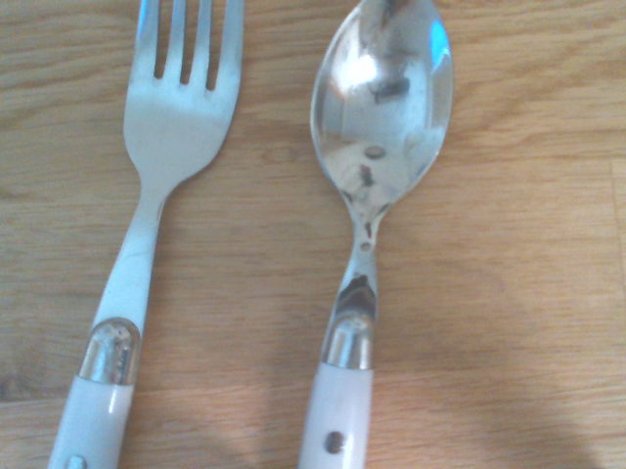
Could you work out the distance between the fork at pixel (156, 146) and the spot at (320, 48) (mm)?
Roughly 50 mm.
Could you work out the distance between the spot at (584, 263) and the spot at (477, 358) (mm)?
Roughly 37 mm.
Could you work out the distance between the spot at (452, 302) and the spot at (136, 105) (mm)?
Roughly 95 mm.
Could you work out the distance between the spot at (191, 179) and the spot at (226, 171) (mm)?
Roughly 9 mm.
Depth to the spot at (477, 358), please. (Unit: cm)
Roughly 15 cm.
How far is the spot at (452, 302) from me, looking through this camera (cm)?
Roughly 15 cm.
